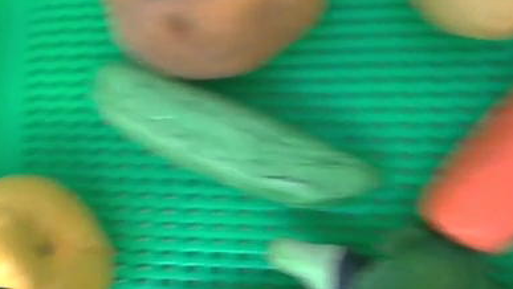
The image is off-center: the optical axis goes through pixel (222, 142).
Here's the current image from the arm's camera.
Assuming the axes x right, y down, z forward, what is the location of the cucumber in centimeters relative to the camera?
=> (0.1, 0.2, 20.4)
